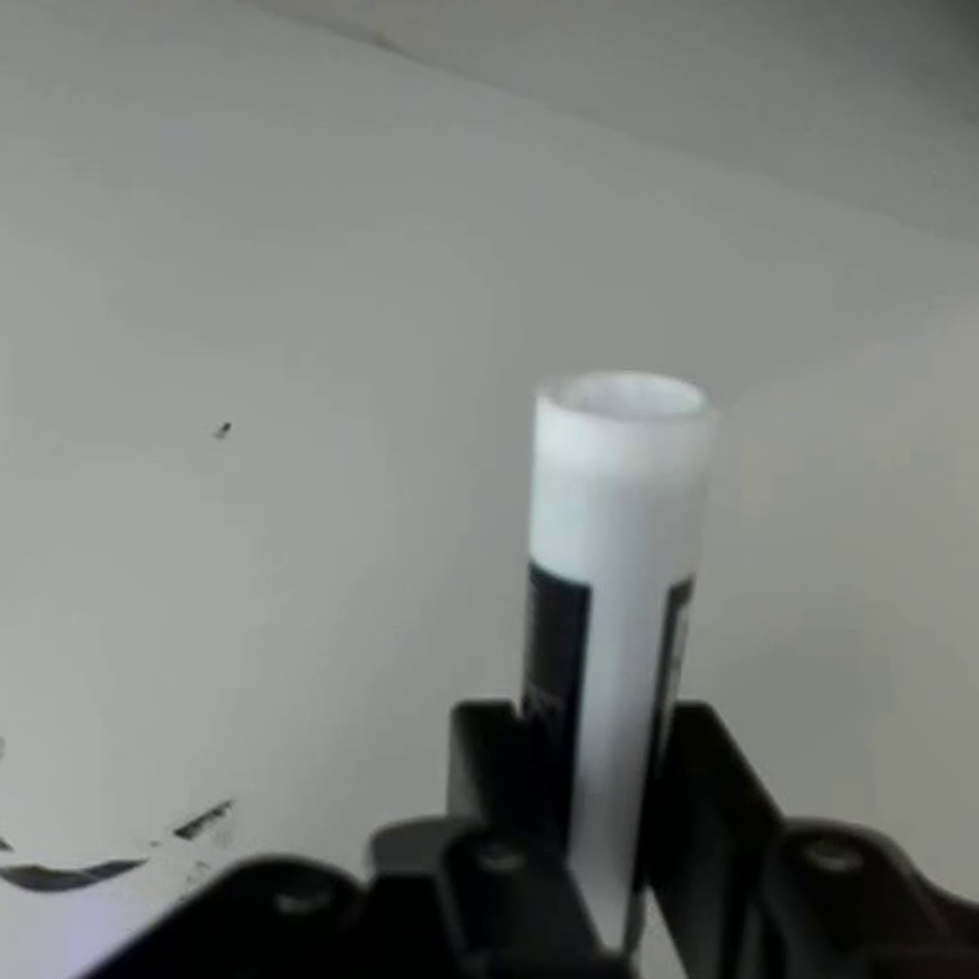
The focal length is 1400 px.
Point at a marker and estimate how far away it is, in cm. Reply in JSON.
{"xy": [624, 424], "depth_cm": 13.9}
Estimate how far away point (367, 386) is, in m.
0.358
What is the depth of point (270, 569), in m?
0.301
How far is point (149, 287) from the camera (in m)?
0.371
